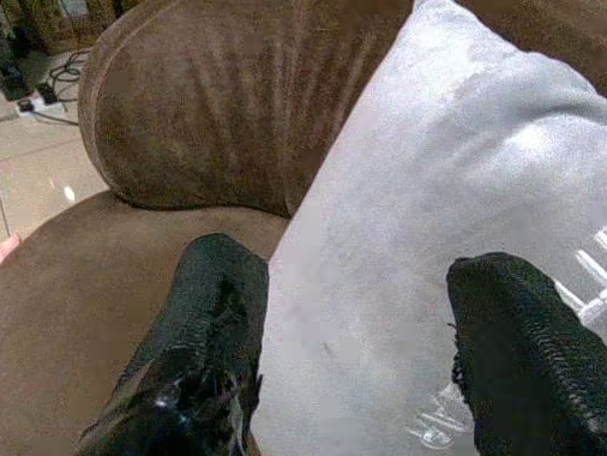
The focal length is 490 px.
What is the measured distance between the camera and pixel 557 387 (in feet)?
0.201

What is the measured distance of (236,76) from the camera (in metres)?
0.645

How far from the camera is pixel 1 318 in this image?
59.3 cm

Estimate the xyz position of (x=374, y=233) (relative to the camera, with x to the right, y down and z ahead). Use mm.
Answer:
(42, 3, 283)

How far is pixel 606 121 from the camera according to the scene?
236mm

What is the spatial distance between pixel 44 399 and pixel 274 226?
1.168 ft

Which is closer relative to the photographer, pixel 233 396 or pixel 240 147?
pixel 233 396

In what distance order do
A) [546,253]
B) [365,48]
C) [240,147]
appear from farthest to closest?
[240,147], [365,48], [546,253]

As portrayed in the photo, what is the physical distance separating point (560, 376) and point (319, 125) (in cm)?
57.3

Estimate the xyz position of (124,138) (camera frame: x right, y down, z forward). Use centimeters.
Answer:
(-24.7, -12.3, 67.9)

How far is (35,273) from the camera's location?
25.19 inches

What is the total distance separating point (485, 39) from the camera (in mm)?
292

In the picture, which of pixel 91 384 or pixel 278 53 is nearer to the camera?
pixel 91 384

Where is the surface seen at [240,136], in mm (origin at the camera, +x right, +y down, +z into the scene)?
(-87, -127, 681)

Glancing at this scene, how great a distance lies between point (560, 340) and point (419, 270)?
193 millimetres

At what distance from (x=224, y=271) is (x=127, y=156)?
66.3 centimetres

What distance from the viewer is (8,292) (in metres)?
0.624

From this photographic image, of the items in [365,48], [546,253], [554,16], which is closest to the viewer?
[546,253]

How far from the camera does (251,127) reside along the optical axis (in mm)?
671

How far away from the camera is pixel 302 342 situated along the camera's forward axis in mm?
339

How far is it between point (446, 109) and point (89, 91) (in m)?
0.564

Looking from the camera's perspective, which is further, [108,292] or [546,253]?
[108,292]

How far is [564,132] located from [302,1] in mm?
461
